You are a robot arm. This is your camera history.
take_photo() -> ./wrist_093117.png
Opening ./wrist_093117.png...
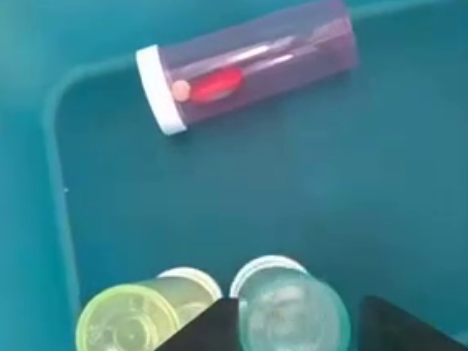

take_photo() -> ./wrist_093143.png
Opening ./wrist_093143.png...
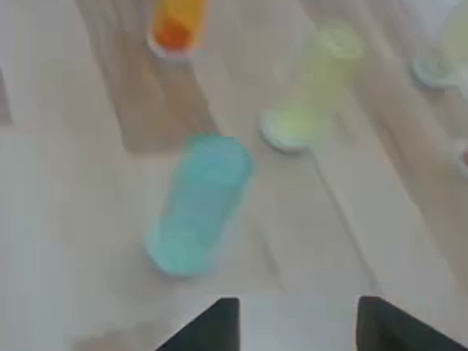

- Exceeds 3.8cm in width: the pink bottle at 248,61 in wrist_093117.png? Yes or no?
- No.
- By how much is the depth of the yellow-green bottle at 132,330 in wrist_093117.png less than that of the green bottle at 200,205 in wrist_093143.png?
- 6.5cm.
